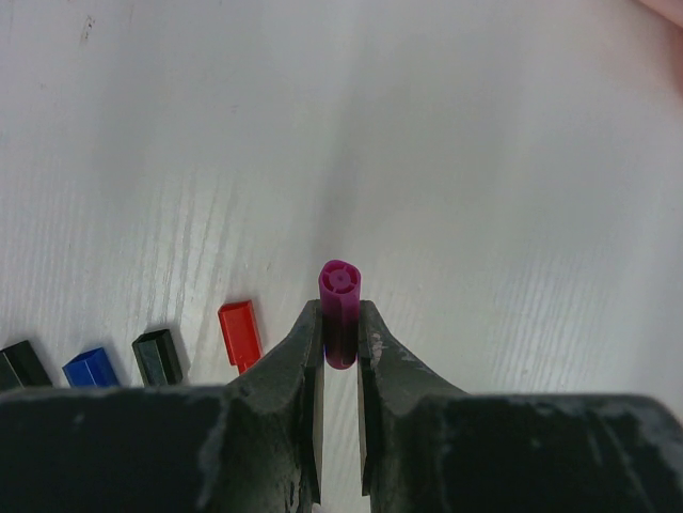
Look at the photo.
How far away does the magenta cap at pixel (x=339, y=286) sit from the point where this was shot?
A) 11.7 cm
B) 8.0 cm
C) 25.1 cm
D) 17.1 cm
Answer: A) 11.7 cm
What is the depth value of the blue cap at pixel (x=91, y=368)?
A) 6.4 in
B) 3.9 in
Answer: A) 6.4 in
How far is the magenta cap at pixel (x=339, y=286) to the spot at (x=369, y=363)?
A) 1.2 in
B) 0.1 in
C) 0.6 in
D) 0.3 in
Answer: A) 1.2 in
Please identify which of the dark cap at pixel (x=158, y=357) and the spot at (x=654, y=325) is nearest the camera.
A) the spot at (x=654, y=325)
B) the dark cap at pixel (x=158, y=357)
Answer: B) the dark cap at pixel (x=158, y=357)
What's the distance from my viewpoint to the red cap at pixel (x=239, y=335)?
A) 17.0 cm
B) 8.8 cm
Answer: A) 17.0 cm
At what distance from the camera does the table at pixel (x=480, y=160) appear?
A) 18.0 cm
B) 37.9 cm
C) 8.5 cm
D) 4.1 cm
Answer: A) 18.0 cm
